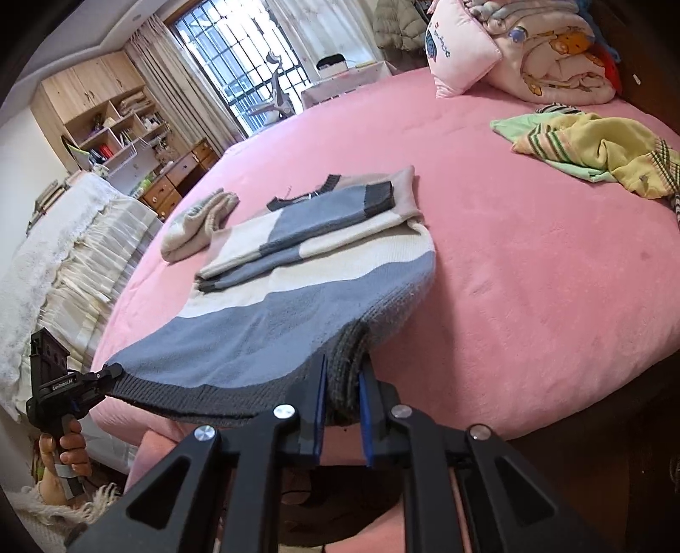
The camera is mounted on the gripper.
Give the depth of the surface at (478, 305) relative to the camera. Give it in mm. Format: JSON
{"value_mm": 227}

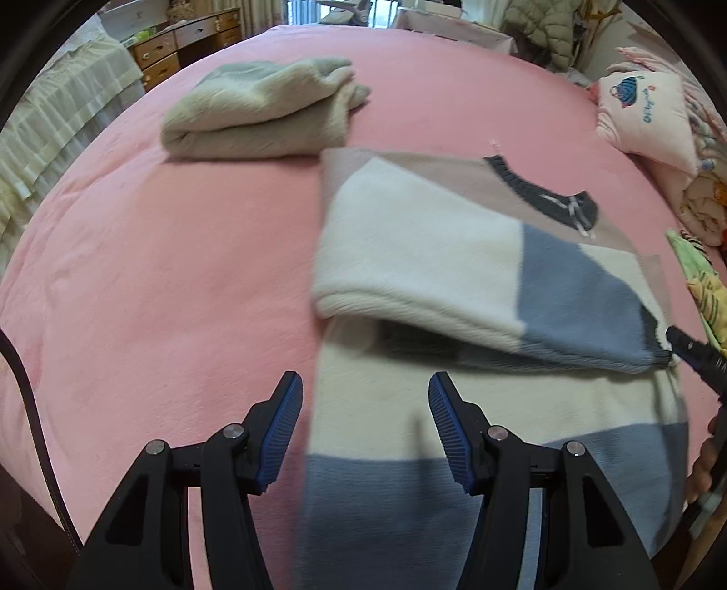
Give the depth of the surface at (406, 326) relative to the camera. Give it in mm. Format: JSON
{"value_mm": 165}

